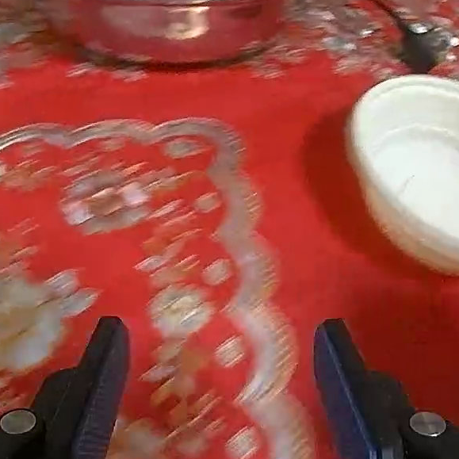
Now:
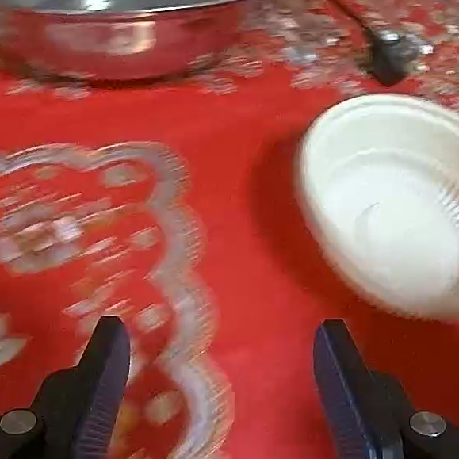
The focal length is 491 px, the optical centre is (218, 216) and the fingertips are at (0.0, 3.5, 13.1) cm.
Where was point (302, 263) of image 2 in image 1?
[355, 224]
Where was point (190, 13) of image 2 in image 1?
[241, 0]
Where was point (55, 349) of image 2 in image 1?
[126, 303]
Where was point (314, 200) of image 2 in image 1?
[367, 161]
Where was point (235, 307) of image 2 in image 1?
[295, 261]
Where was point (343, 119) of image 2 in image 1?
[386, 96]
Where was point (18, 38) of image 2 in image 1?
[79, 22]
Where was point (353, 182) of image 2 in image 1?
[398, 153]
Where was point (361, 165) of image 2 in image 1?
[405, 138]
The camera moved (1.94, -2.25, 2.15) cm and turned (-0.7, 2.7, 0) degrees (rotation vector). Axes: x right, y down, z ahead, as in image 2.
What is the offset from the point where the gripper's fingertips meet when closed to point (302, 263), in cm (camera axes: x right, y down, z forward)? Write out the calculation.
Same point in image 1: (355, 224)
Lens distortion: small
Without the rotation = (355, 224) rotated by (0.7, -2.7, 0) degrees = (330, 218)
Parallax in y = 218 - 263 = -45 px
Pixels from centre = 218 - 216 = 2 px
Depth = (focal length × move down - pixels from centre × move ahead) / parallax = (491 × (-2.25) - 2 × 2.15) / (-45) = (-1104.75 - 4.3) / (-45) = -1109.05 / (-45) = 24.6 cm
Right of the camera = (x - centre x) × depth / focal length = (302 - 218) × 24.6 / 491 = 4.2 cm
Down from the camera = (y - centre y) × depth / focal length = (263 - 216) × 24.6 / 491 = 2.4 cm
Offset = (right, down, depth) - fingertips = (4.2, 2.4, 24.6) - (0.0, 3.5, 13.1) = (4.2, -1.1, 11.5) cm
Between the fingers? no
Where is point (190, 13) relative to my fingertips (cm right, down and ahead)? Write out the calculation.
Same point in image 1: (241, 0)
Lens distortion: too large to triangulate
Estimated depth ≈ 25.5 cm
Right of the camera ≈ -1.6 cm
Down from the camera ≈ -11.2 cm
Offset = (right, down, depth) - fingertips = (-1.6, -11.2, 25.5) - (0.0, 3.5, 13.1) = (-1.6, -14.7, 12.4) cm
Between the fingers? no
